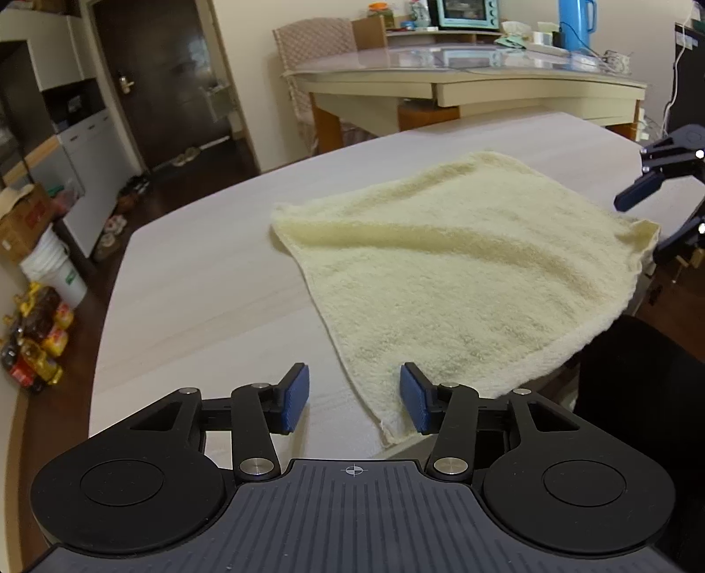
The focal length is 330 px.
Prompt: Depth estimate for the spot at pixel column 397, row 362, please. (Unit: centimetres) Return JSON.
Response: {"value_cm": 18.5}

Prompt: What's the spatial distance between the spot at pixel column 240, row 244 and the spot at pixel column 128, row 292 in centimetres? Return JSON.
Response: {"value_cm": 13.4}

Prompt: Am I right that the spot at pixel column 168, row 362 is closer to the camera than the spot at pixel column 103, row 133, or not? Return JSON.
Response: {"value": true}

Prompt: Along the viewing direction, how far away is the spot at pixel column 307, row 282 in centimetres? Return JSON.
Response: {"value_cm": 24.6}

